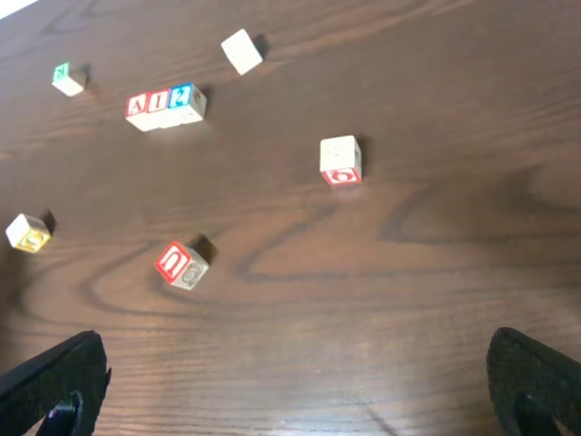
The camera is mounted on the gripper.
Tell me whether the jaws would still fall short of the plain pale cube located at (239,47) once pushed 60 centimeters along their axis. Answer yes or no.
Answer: No
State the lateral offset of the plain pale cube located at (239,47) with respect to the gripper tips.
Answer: Taken left-right from the claw, the plain pale cube located at (239,47) is located 0.059 meters to the left.
